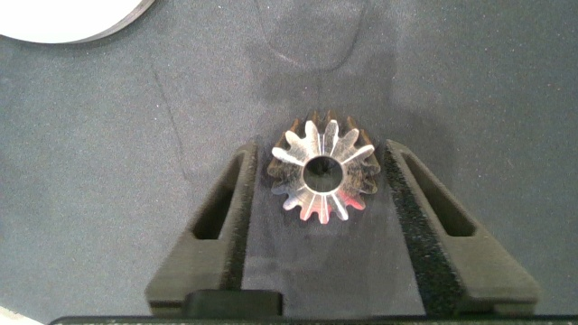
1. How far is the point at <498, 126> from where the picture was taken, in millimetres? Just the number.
121
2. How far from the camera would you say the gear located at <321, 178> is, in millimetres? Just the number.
123
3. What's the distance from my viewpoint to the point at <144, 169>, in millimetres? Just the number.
146
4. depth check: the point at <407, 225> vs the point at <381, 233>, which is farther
point at <381, 233>
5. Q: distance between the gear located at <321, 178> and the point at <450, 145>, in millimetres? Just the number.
58
